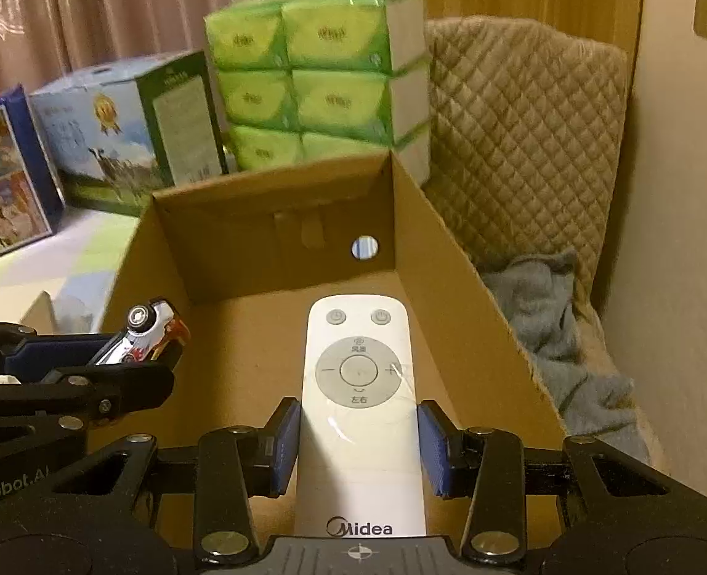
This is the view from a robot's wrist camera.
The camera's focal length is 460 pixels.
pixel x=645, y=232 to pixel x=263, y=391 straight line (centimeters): 74.1
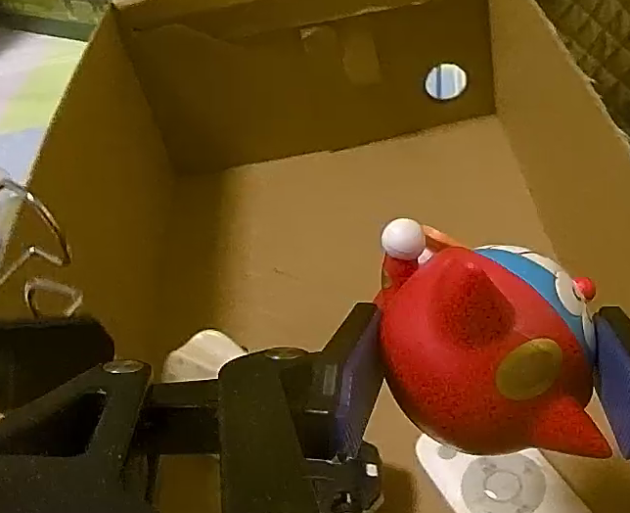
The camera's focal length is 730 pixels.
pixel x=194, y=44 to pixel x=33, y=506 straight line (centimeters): 35.4
